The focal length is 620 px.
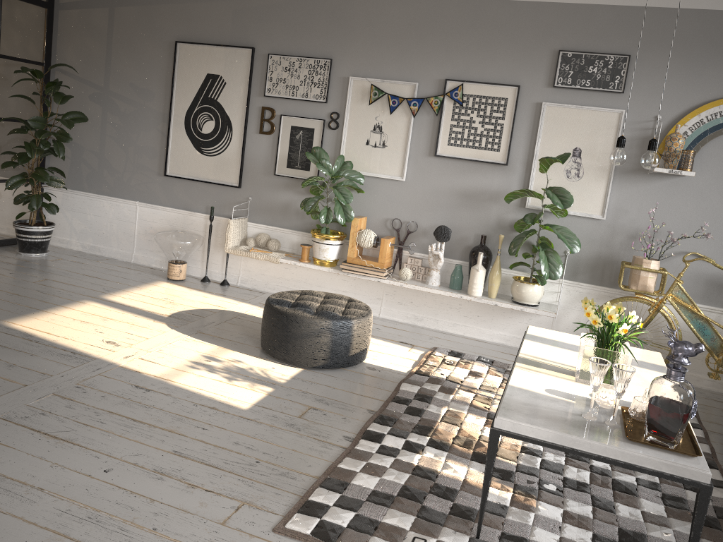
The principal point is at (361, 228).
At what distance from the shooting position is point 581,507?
2.66m

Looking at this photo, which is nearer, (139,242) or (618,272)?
(618,272)

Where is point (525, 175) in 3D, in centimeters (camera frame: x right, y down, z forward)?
(126, -41, 479)

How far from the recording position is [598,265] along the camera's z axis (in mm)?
4664

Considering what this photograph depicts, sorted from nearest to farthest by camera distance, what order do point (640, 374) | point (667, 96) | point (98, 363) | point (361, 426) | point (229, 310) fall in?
point (640, 374) → point (361, 426) → point (98, 363) → point (667, 96) → point (229, 310)

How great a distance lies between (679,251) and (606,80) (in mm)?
1336

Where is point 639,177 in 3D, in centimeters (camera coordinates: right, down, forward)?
(201, -37, 452)

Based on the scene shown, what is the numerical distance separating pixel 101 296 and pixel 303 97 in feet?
7.51

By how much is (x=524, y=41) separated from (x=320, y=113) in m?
1.75

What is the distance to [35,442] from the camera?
2650 mm

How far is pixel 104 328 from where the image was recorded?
4.14 m

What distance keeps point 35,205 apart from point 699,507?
217 inches

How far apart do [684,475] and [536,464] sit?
0.98 m

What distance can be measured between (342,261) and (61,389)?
2630 mm

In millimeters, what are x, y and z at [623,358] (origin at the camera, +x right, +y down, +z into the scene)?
(1117, 555, 2668)

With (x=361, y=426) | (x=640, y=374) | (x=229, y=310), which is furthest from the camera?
(x=229, y=310)

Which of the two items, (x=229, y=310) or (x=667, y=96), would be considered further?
(x=229, y=310)

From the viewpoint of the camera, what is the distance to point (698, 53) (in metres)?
4.32

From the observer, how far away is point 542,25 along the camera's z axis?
465 cm

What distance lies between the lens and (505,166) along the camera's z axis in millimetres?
4830

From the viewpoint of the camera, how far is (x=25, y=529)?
2111 millimetres

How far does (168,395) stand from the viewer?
3.26 meters
